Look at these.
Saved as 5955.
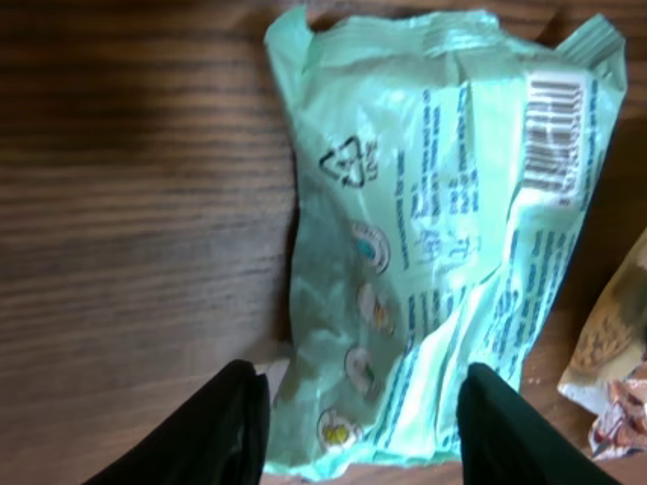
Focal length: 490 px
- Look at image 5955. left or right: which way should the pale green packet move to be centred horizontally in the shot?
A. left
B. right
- A. left
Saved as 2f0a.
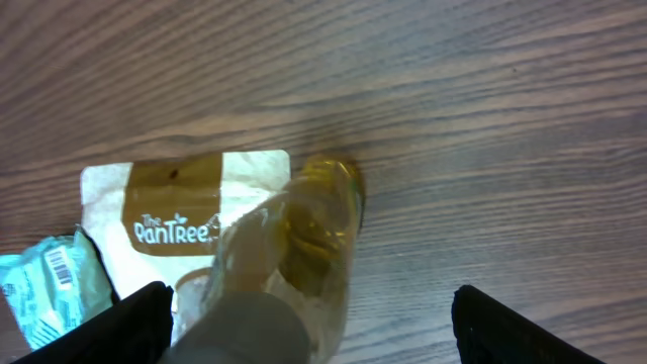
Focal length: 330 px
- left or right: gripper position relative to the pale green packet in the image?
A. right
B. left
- A. right
